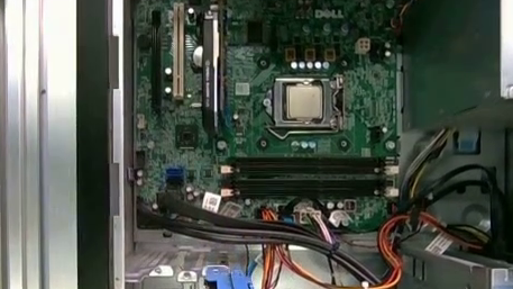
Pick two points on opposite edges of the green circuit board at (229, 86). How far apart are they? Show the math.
True size ≈ 24.2 cm
Edges: (136, 86), (396, 86)
Size in the image = 396 - 136 = 260 px
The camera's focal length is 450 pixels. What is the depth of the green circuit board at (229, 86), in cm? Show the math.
Depth = focal length · true size / size in the image = 450 · 24.2 / 260 = 41.9 cm
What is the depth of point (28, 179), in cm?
43.7
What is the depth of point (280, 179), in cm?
40.8
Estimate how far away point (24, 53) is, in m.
0.43
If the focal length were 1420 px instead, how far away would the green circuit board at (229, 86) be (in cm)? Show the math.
Depth = focal length · true size / size in the image = 1420 · 24.2 / 260 = 132.2 cm
